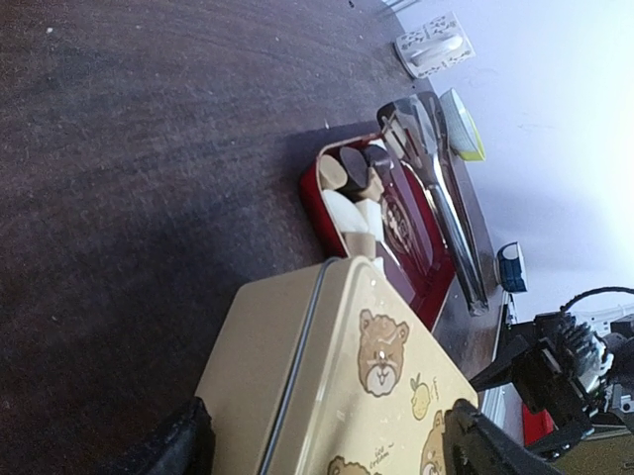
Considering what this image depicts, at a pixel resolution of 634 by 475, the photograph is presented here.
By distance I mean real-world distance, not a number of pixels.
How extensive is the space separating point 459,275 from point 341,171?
0.207 m

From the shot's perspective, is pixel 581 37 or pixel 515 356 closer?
pixel 515 356

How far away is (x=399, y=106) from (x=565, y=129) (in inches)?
22.81

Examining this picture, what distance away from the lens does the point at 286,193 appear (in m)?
0.193

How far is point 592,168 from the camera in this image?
1.851ft

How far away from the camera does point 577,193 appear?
0.603 metres

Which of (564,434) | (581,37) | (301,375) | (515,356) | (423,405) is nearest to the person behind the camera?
(301,375)

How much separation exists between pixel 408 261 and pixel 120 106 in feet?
0.838

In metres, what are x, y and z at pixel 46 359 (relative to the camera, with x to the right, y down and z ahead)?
(-0.091, 0.037, 0.078)

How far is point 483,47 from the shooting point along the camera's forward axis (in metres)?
0.601

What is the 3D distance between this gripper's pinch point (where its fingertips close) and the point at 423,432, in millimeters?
59

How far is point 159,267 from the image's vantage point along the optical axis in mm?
122

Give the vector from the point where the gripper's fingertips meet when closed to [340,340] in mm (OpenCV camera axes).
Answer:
(3, -26, 0)

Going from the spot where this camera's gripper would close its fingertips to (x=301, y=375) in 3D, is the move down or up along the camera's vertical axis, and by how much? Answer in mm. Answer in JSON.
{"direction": "up", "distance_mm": 18}

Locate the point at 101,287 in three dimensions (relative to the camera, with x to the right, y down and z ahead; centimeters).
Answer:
(-8.1, 1.4, 10.1)

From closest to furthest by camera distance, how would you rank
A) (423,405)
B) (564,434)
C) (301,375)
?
(301,375)
(423,405)
(564,434)

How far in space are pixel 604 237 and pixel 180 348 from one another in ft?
2.812

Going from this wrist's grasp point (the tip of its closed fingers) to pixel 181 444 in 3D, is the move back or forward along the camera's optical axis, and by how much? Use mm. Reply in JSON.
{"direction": "back", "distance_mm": 23}

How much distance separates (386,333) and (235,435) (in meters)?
0.062

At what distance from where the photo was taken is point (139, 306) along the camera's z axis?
4.38 inches

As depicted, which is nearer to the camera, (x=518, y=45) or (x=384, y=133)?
(x=384, y=133)

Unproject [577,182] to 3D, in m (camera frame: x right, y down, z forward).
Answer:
(0.565, -0.146, 0.595)

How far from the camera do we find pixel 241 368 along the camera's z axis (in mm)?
105

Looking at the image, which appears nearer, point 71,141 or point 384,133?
point 71,141

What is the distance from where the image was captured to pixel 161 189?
0.130 m

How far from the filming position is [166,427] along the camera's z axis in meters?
0.072

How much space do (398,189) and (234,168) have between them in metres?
0.195
